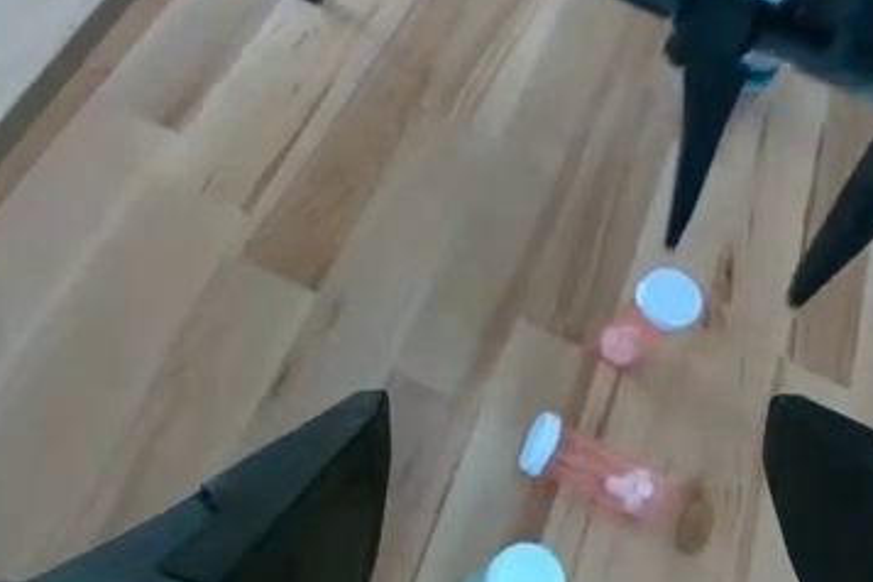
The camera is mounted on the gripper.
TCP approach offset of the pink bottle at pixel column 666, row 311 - 0.212 m
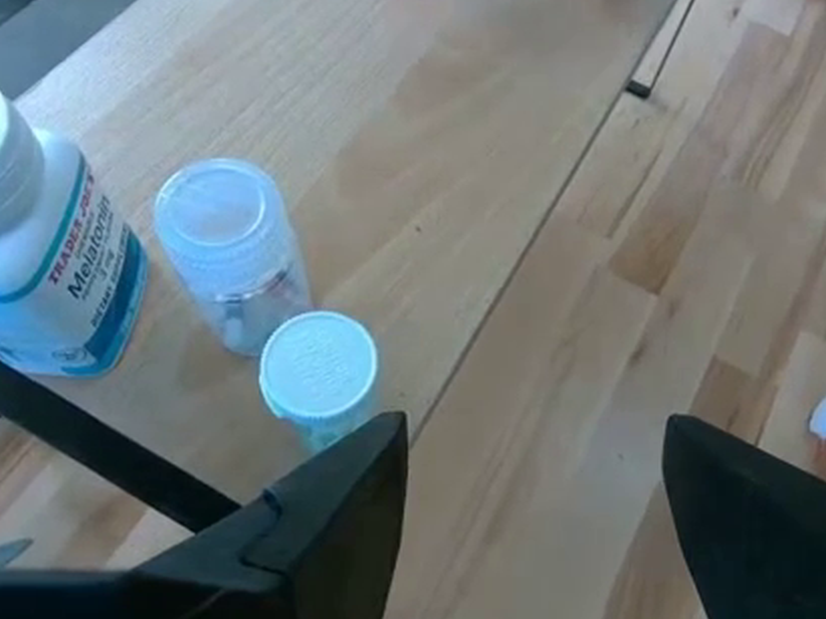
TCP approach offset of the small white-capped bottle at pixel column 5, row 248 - 0.050 m
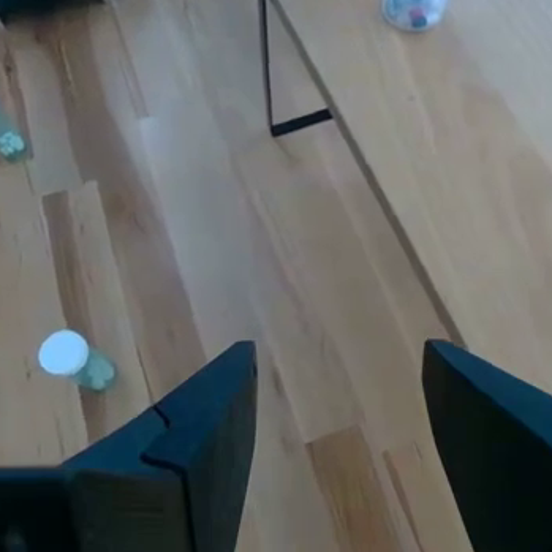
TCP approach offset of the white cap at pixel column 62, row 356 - 0.161 m
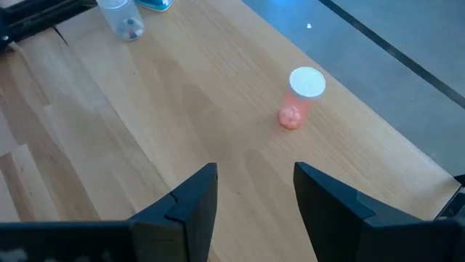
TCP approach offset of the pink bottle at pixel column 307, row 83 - 0.075 m
